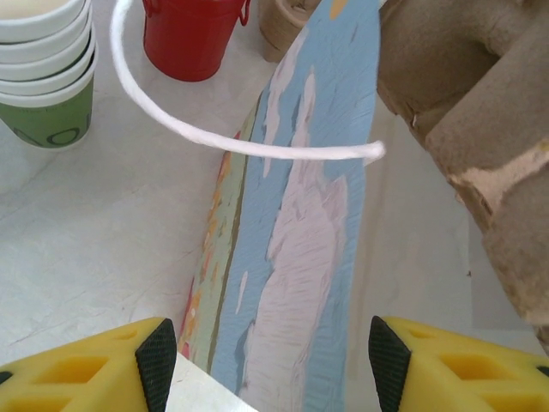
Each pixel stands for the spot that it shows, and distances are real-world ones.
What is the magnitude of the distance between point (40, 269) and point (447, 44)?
1.059 ft

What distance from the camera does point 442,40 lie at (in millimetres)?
123

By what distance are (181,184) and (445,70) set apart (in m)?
0.274

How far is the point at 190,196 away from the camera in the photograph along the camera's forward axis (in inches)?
13.78

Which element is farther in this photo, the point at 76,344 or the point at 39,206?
the point at 39,206

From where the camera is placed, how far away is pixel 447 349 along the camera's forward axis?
7.0 centimetres

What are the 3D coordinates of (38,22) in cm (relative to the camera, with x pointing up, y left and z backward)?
(9.3, 11.7, -16.9)

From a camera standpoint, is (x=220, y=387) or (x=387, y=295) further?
(x=387, y=295)

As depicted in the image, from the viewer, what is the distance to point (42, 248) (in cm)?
28.6

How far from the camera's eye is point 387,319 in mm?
85

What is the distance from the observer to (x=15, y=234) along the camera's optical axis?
0.281 meters

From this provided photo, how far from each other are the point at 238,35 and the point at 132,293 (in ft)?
1.117

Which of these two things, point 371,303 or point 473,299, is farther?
point 473,299

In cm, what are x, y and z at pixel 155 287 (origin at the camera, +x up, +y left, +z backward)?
(-7.5, 10.6, -31.2)

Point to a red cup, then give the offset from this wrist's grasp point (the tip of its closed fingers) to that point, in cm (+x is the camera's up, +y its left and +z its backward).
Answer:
(191, 34), offset (20.1, 7.6, -23.0)

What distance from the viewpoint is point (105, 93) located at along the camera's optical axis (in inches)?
13.62

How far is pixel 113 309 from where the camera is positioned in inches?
11.54

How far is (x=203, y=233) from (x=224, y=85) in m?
0.185
